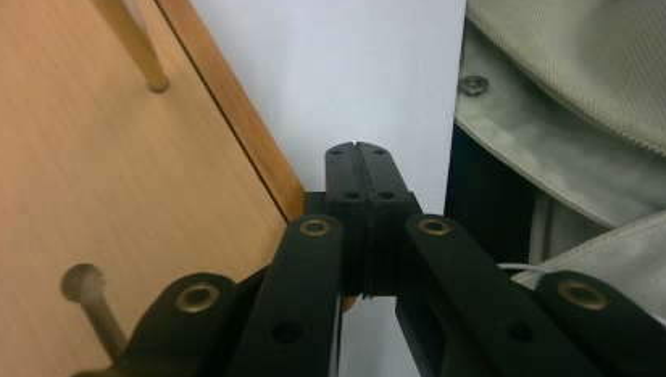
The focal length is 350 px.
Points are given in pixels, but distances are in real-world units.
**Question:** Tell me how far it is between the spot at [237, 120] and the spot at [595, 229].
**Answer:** Best guess: 6.7 in.

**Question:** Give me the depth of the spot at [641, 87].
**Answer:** Maybe 5.9 in.

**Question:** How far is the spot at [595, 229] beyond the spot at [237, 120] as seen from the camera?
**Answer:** I'd say 2.7 in.

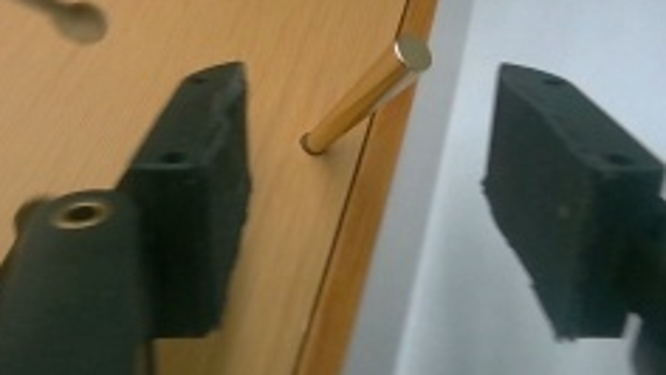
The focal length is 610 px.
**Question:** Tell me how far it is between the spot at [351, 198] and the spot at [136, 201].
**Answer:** Best guess: 2.8 in.

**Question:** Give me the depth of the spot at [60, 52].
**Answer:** Maybe 4.8 in.

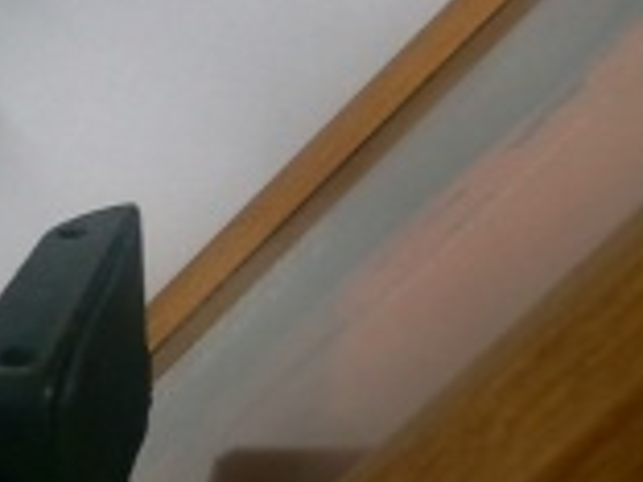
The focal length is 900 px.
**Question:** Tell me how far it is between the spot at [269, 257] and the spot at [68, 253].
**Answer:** Best guess: 2.6 in.

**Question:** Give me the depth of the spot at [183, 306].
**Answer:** Maybe 6.7 in.

